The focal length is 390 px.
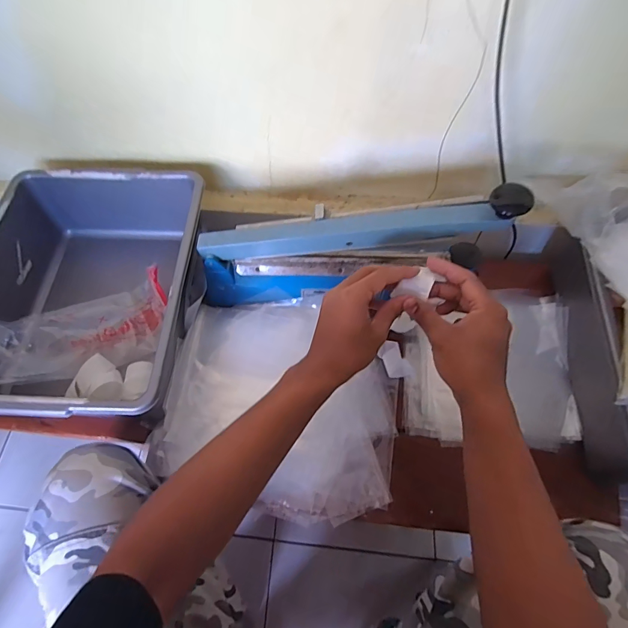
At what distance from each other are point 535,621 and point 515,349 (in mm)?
382

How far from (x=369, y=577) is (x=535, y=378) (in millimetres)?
438

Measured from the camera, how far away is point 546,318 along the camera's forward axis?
0.62 meters

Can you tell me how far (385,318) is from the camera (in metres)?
0.41

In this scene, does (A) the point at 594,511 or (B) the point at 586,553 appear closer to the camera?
(B) the point at 586,553

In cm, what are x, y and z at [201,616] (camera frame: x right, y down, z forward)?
(-12.3, 33.0, 39.1)

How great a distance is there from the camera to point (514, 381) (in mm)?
592

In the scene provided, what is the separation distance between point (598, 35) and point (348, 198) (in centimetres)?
34.6

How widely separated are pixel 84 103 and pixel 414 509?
763 mm

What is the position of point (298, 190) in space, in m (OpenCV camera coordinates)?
(-0.029, -0.207, 0.667)

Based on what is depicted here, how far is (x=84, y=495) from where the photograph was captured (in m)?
0.36

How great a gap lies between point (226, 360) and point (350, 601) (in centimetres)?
48.3

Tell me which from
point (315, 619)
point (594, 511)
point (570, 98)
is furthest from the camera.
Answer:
point (315, 619)

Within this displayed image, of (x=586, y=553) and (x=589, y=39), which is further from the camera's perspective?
(x=589, y=39)

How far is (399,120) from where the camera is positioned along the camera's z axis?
1.851ft

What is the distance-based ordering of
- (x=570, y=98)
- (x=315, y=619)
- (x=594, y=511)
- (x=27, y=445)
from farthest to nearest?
1. (x=27, y=445)
2. (x=315, y=619)
3. (x=570, y=98)
4. (x=594, y=511)

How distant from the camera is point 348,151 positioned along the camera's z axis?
609 millimetres

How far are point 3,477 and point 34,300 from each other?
43.2 centimetres

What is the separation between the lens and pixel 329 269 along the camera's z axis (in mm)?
567

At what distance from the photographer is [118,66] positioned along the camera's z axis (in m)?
0.55

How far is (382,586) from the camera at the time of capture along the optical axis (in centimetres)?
65.3

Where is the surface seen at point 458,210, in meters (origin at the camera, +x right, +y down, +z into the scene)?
(0.173, -0.123, 0.495)
